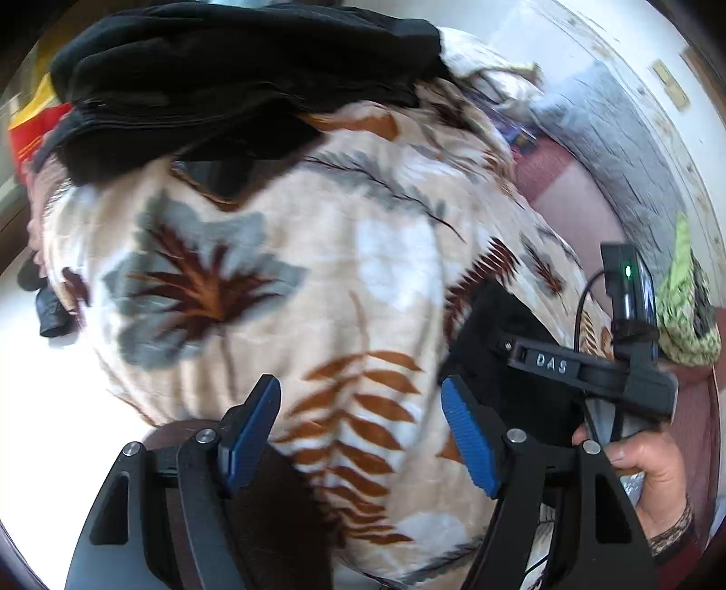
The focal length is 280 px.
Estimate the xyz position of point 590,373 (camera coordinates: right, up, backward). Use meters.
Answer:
(0.138, -0.042, -0.122)

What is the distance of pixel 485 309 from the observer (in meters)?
0.22

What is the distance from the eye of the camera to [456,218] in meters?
0.30

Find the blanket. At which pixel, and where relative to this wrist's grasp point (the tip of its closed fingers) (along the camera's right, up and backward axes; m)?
(318, 272), offset (-0.029, 0.056, -0.058)

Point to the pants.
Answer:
(504,363)

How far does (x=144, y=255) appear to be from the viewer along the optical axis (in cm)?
14.3

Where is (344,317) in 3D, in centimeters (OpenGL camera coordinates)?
(-1.1, -0.9, -18.4)

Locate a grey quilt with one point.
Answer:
(626, 150)

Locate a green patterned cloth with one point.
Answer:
(685, 309)

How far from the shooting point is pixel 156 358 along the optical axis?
137 millimetres

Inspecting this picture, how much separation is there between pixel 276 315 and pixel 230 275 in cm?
4.0

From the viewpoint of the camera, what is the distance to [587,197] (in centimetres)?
47.4

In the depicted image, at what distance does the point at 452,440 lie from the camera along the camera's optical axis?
0.617 feet

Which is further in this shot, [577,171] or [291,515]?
[577,171]

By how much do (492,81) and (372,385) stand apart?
27.07 inches

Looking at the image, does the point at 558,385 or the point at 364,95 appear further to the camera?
the point at 364,95

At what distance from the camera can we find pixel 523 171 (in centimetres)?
53.9

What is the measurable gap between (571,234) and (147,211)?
30.92 inches

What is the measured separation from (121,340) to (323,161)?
0.759ft

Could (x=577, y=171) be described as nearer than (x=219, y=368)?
No

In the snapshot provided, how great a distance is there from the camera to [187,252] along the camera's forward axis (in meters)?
0.16
